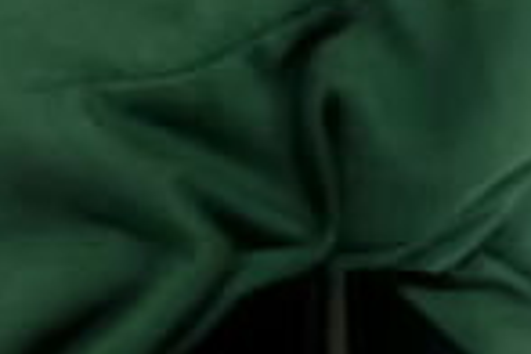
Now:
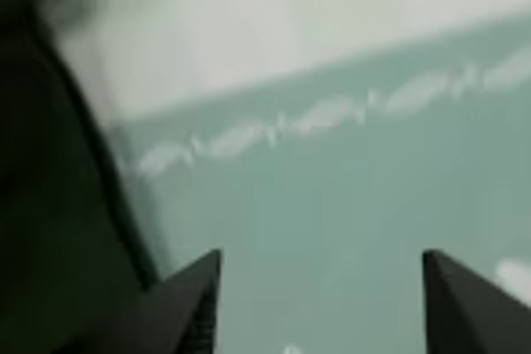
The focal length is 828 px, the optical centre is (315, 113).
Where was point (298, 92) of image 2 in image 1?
out of view
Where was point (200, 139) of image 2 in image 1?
out of view
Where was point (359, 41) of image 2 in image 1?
out of view
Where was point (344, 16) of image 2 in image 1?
out of view
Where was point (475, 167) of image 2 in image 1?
out of view
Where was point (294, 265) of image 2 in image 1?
out of view
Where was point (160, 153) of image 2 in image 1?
out of view
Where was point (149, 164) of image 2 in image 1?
out of view
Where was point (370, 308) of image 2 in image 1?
out of view
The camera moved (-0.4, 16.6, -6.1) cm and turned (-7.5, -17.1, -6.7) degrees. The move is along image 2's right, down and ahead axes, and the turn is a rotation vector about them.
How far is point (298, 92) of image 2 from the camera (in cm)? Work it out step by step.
Match in image 1: out of view, so can't triangulate
Estimated depth ≈ 31.7 cm
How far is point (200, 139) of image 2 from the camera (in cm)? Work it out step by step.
Match in image 1: out of view, so can't triangulate
Estimated depth ≈ 33.3 cm
